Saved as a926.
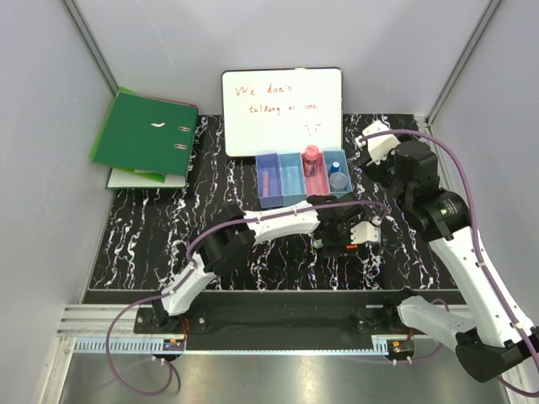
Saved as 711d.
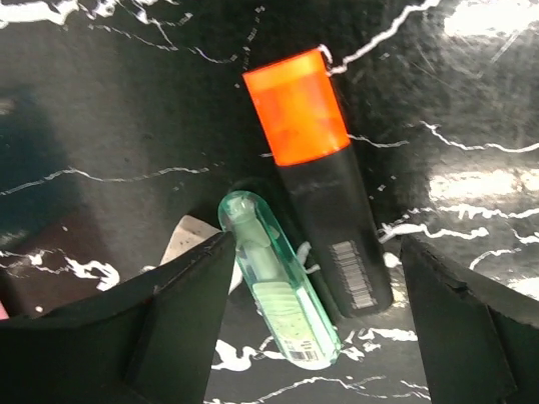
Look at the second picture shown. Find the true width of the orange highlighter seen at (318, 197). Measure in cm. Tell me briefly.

2.6 cm or so.

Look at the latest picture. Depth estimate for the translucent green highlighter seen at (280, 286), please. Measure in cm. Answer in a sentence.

It's roughly 15.0 cm from the lens.

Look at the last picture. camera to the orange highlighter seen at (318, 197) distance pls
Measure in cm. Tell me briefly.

Close to 13.7 cm.

